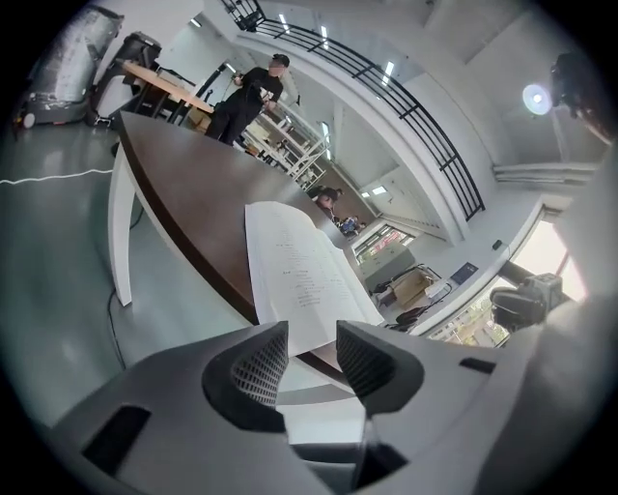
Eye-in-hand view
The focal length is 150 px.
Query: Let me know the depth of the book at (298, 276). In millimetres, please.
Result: roughly 181 millimetres
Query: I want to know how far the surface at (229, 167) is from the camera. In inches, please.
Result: roughly 11.9 inches
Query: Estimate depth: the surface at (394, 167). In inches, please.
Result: roughly 117.0 inches
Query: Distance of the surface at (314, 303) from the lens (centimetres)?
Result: roughly 16.1 centimetres
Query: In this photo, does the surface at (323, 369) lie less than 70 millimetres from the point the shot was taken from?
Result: no
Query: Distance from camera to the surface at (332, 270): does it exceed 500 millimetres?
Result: no
